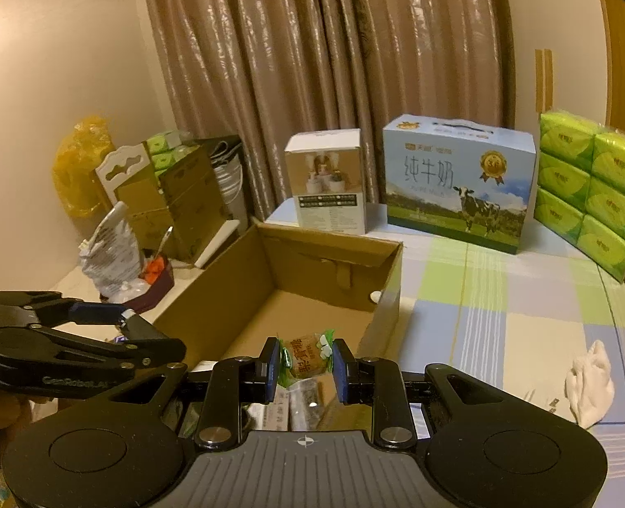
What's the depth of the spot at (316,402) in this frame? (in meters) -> Its depth is about 0.317 meters.
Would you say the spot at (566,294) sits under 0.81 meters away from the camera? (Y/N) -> Y
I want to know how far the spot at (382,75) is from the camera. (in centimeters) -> Roughly 117.8 centimeters from the viewpoint.
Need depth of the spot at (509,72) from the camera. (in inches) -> Depth: 37.8 inches.
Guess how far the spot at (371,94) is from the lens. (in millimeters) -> 1274 millimeters or so.
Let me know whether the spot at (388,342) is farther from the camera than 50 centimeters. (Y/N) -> N
